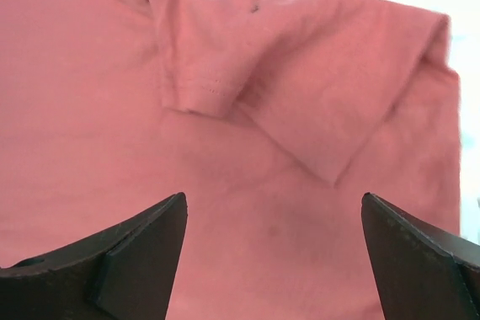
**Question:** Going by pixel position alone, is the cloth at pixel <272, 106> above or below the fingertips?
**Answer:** above

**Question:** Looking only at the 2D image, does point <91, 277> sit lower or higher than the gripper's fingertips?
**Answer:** lower

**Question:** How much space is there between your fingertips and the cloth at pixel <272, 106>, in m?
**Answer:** ~0.092 m

